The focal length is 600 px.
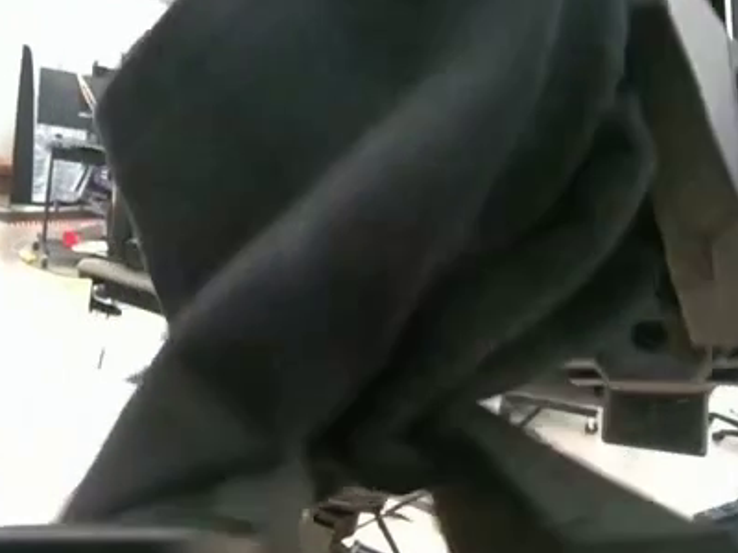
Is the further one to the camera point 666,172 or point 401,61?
point 666,172

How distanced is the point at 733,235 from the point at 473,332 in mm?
53

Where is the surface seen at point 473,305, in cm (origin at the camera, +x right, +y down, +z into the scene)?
(1.4, 0.4, 8.2)

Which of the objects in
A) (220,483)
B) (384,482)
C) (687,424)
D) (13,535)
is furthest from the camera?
(687,424)

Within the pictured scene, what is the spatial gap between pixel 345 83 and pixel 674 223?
0.205ft

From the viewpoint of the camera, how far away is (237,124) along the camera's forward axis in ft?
0.26

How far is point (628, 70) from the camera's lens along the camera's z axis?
88 mm

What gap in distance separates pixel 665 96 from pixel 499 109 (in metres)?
0.03

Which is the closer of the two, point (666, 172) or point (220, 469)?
point (220, 469)

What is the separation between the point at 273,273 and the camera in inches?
2.86

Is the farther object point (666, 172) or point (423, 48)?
point (666, 172)

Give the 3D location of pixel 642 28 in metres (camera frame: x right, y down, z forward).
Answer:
(0.036, -0.033, 0.085)

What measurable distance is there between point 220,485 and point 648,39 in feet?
0.26

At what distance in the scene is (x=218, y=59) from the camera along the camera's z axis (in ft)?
0.26

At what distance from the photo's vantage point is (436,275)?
0.08 metres

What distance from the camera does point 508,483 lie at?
0.07m

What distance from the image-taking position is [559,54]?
0.08 meters

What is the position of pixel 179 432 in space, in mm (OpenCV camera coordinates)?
(-23, 19, 69)

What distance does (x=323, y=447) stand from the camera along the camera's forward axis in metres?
0.08

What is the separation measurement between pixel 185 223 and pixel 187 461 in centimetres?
3.4

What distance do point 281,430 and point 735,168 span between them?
8.1 cm

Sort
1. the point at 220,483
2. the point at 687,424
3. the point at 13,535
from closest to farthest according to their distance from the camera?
the point at 13,535, the point at 220,483, the point at 687,424

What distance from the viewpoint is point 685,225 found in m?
0.10
